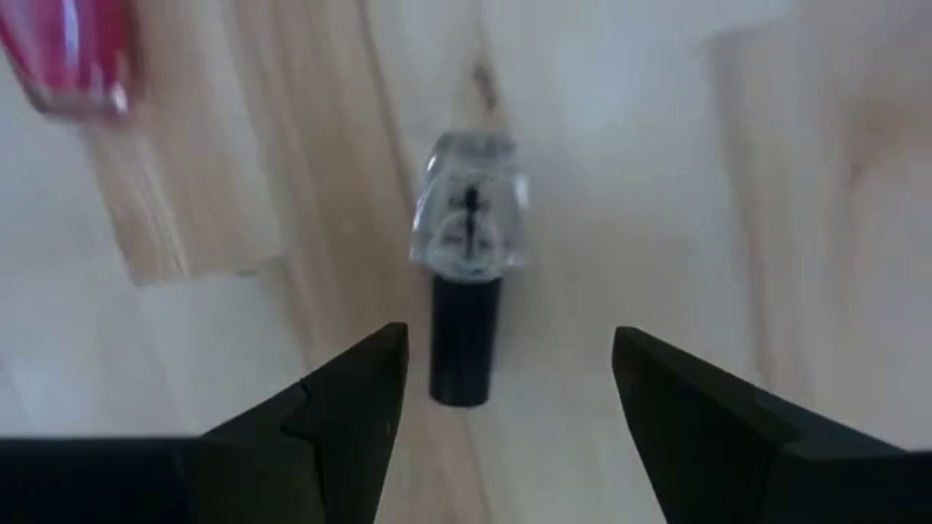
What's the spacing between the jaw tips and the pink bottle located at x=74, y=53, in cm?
It measures 11.6 centimeters.
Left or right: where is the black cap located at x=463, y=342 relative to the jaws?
Confirmed: left.
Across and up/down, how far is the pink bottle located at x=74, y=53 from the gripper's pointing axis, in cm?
Go 9.6 centimeters to the left and 6.3 centimeters up.
